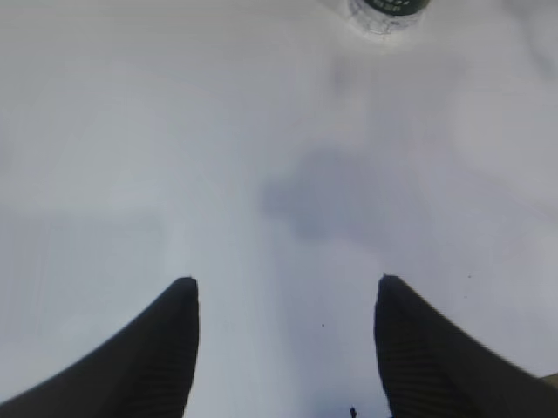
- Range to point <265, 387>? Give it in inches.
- The depth is 10.6 inches.
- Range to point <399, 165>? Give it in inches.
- The depth is 12.1 inches.
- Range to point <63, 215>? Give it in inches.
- The depth is 11.0 inches.
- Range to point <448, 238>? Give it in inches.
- The depth is 11.8 inches.
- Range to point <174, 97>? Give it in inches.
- The depth is 11.9 inches.
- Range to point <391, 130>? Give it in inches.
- The depth is 12.3 inches.
